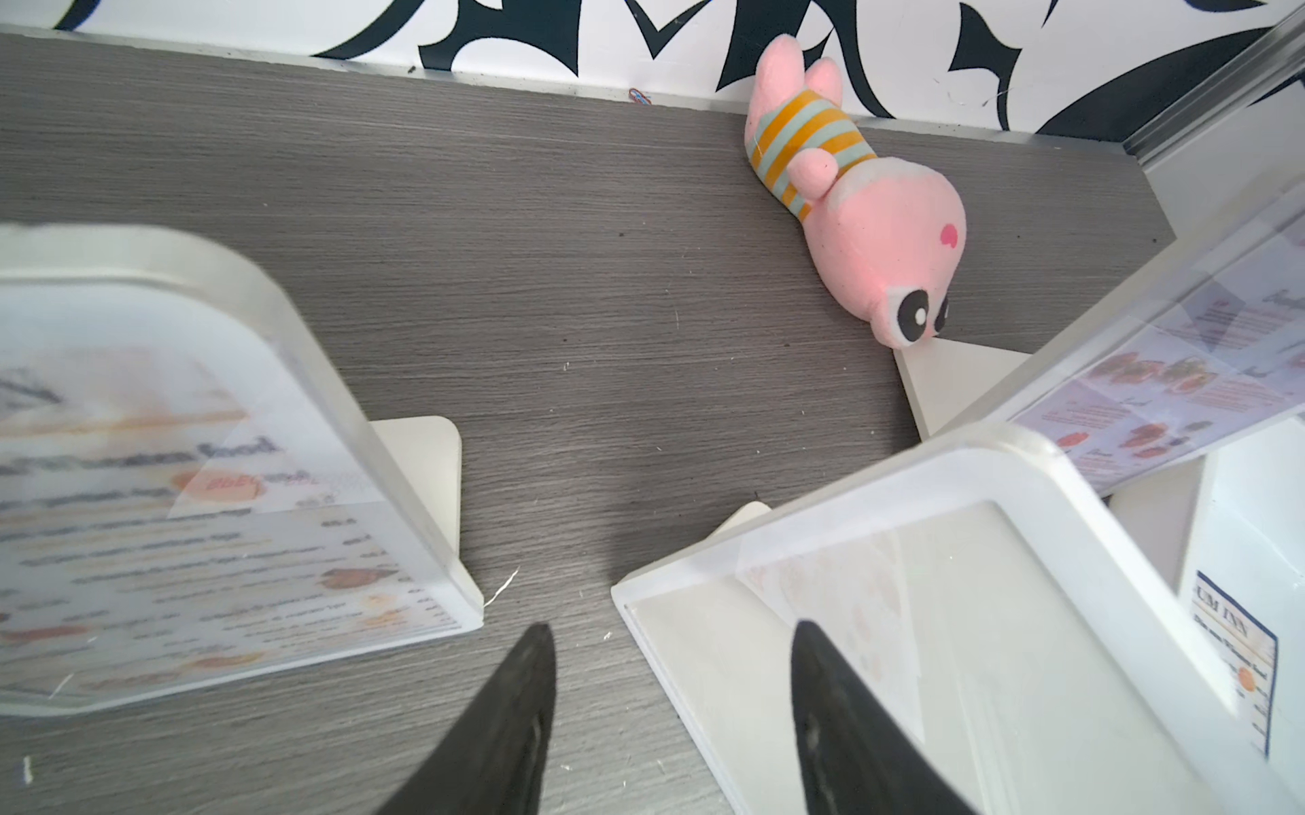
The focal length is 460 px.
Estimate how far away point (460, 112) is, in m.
0.330
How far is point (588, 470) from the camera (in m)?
0.267
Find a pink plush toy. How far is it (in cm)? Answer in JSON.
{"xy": [881, 213], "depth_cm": 27.8}
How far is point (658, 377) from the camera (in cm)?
29.6
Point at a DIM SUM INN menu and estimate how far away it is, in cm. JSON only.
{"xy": [1157, 400], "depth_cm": 24.2}
